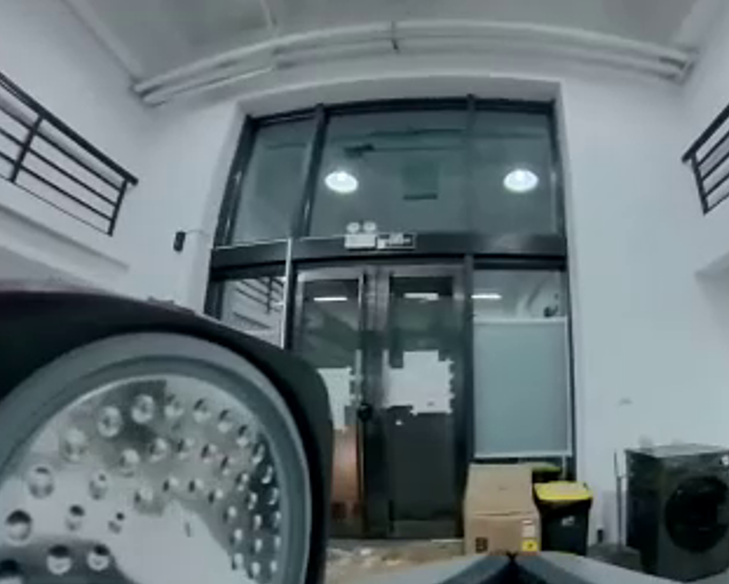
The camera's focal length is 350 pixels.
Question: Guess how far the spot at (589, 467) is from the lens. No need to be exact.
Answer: It's roughly 214 centimetres from the lens.

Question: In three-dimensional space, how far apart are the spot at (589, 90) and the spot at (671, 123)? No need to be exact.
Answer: Estimated: 97 centimetres.

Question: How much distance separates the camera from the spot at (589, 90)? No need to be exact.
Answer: About 322 centimetres.

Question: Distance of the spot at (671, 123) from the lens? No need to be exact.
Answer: Estimated at 284 centimetres.

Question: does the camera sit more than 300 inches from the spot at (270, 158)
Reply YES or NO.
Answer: NO

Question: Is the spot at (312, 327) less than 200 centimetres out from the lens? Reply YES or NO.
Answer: NO

